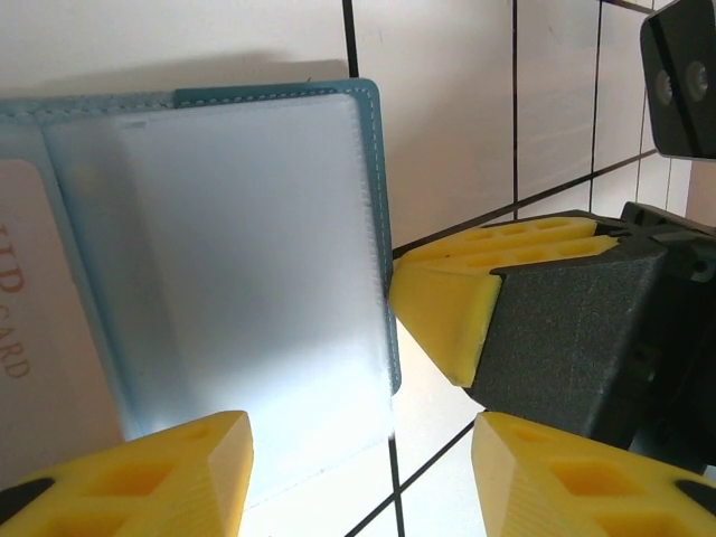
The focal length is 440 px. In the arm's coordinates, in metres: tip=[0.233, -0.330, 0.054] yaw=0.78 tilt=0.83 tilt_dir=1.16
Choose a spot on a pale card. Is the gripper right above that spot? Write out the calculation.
Pale card: pixel (34, 337)
Spot straight below the gripper: (269, 383)
Offset right in the image ≈ -0.050 m
Offset up in the image ≈ 0.025 m
Image right, in the arm's axes = (cos(yaw), sin(yaw)) = (cos(0.78), sin(0.78)) = (0.711, 0.703)
Image up, in the arm's axes = (-sin(yaw), cos(yaw)) = (-0.703, 0.711)
Move = offset right * image right + offset up * image up = -0.050 * (0.711, 0.703) + 0.025 * (-0.703, 0.711) = (-0.053, -0.017) m
Goal = tip + move = (0.233, -0.330) + (-0.053, -0.017) = (0.180, -0.347) m
Distance to move = sqrt((-0.053)^2 + (-0.017)^2) = 0.056 m
Lined up (within 0.02 m)? 0.056 >= 0.02, so no
